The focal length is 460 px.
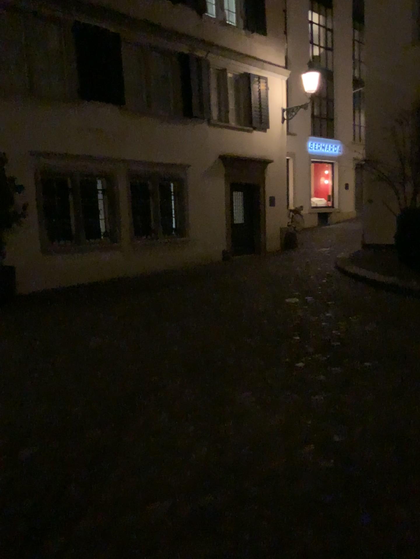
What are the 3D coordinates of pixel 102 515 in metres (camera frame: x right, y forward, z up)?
(-0.48, 2.09, -1.10)

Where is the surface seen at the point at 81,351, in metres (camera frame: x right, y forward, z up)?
(-1.27, 4.53, -0.77)

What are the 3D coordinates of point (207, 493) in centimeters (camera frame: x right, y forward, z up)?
(-1, 218, -105)

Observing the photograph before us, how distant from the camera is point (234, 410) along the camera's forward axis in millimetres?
3027

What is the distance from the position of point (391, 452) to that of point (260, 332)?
2.43 meters

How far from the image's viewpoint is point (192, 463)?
245 centimetres

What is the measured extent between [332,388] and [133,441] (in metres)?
1.45

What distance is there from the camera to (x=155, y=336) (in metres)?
4.89

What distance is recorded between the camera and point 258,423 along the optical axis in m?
2.83

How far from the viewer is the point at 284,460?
2412mm

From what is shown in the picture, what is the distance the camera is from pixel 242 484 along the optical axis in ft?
7.31

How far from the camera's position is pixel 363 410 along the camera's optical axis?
2908 millimetres

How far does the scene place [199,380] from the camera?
359 centimetres

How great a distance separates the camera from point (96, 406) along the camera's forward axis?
324cm
